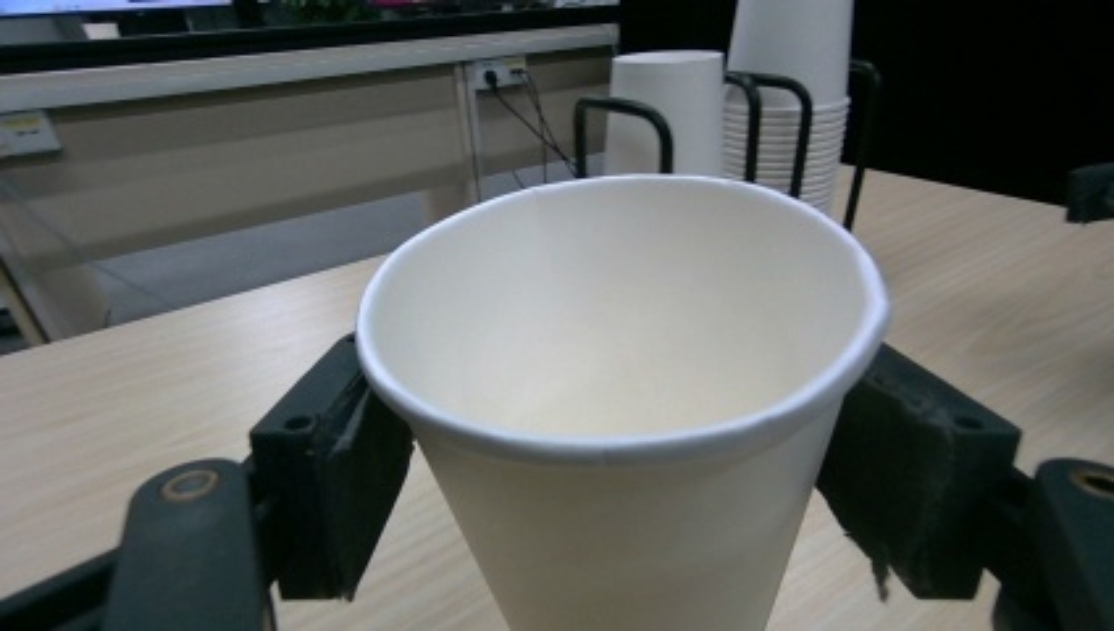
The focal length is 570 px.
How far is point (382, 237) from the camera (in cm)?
230.2
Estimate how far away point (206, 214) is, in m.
1.440
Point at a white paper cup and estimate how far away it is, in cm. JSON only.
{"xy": [621, 329], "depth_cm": 12.2}
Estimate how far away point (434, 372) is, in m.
0.092
